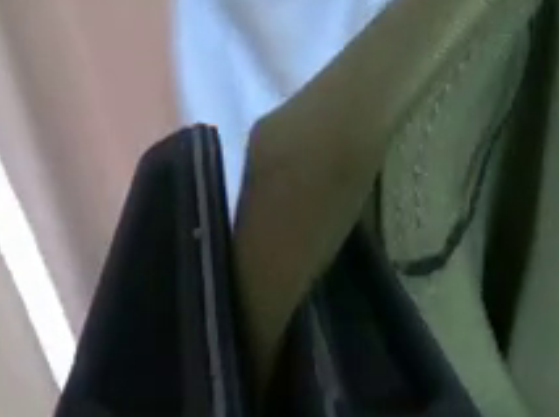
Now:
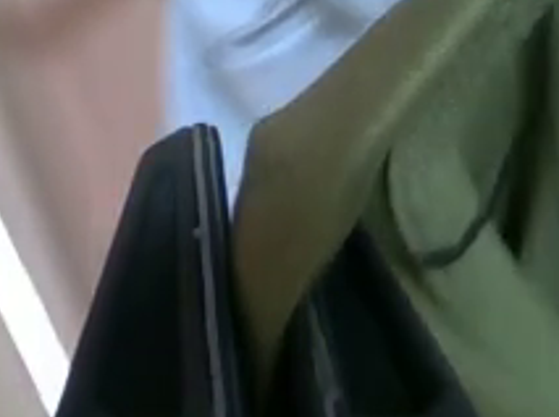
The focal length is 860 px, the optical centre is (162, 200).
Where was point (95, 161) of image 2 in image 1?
[96, 82]
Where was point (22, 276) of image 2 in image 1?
[14, 200]
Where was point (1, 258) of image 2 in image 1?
out of view
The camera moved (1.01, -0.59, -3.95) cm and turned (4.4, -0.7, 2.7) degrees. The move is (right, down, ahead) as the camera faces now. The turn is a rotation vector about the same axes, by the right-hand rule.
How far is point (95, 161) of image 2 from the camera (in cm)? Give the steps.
Match in image 1: (96, 82)
Lens distortion: small
Corrected for the turn = (96, 82) rotated by (-4.4, 0.7, -2.7) degrees = (103, 152)
Shift in y = 152 - 161 = -9 px, too small to triangulate
Depth by eye: about 80.3 cm
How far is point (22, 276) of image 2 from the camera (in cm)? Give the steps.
Match in image 1: (14, 200)
Lens distortion: small
Corrected for the turn = (14, 200) rotated by (-4.4, 0.7, -2.7) degrees = (26, 273)
Shift in x = 26 - 22 = 4 px, too small to triangulate
Depth by eye: about 85.1 cm
